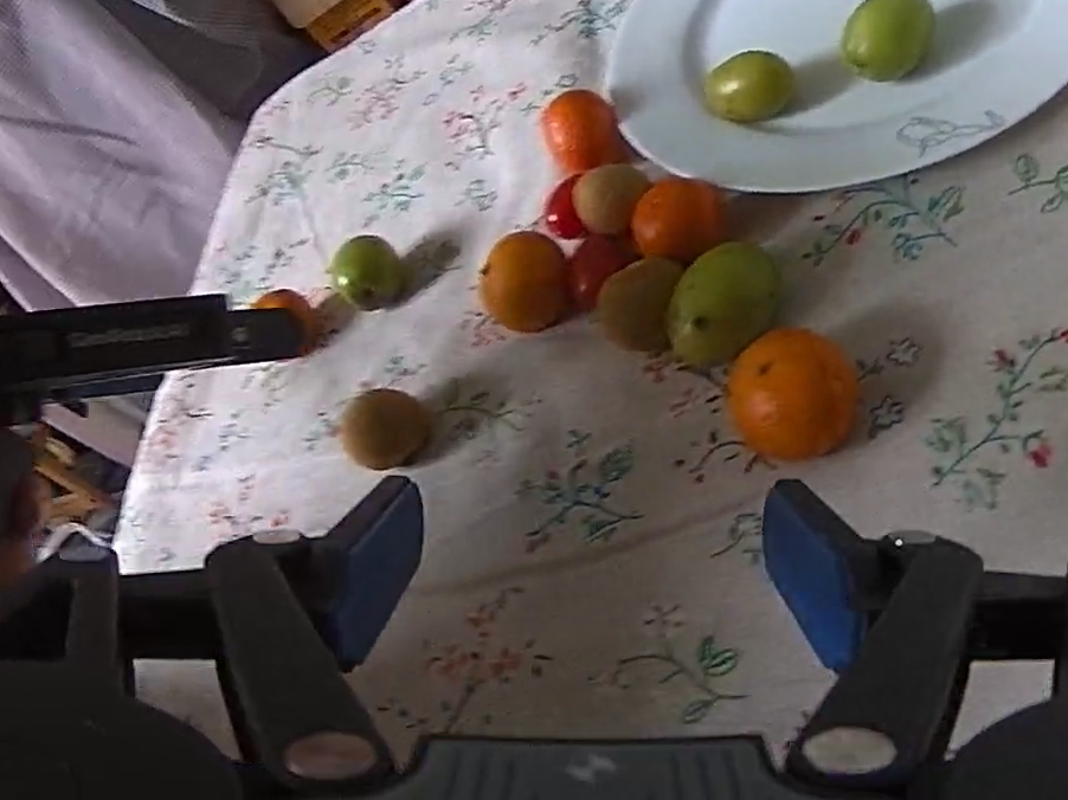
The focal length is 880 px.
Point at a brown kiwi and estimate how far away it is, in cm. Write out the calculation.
Pixel: (386, 425)
Endpoints: (339, 429), (430, 429)
Span in the image = 430 − 339 = 91 px
Physical span ≈ 3.2 cm
Depth = focal length × physical span / span in the image = 880 × 3.2 / 91 = 30.9 cm
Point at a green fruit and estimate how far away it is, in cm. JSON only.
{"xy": [886, 36], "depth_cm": 26.7}
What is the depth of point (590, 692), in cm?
21.3
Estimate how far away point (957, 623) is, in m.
0.073
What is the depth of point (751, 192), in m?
0.271
